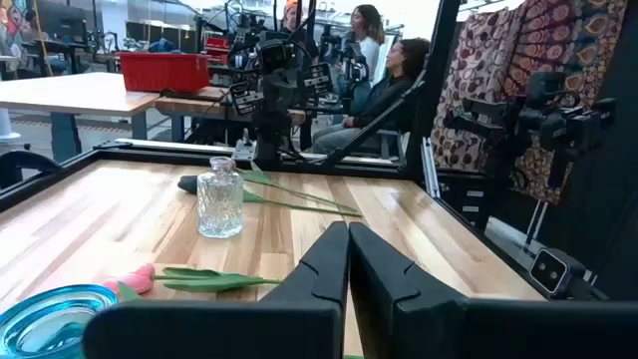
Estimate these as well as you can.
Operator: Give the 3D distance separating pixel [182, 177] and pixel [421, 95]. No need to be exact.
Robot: 56 cm
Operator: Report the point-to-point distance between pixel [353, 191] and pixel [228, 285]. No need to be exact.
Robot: 39 cm
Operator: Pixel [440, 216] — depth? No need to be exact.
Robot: 62 cm
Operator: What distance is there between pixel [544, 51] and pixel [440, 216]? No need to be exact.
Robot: 257 cm
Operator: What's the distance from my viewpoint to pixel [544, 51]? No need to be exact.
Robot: 244 cm
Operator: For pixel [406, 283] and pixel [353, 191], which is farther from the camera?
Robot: pixel [353, 191]
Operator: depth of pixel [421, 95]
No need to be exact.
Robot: 76 cm
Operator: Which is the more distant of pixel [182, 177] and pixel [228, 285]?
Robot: pixel [182, 177]
